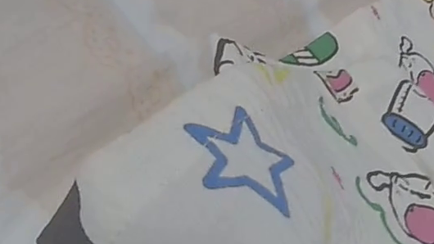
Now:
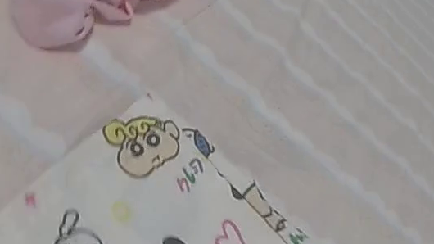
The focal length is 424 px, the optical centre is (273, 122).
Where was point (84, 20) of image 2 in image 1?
out of view
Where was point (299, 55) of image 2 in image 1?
out of view
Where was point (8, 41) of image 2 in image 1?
out of view
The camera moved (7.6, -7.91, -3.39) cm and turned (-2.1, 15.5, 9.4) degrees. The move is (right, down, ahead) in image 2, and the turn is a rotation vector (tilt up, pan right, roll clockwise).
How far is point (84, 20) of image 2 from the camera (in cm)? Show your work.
Match in image 1: out of view, so can't triangulate
Estimated depth ≈ 26.6 cm
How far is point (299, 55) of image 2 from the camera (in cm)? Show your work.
Match in image 1: out of view, so can't triangulate
Estimated depth ≈ 43.4 cm
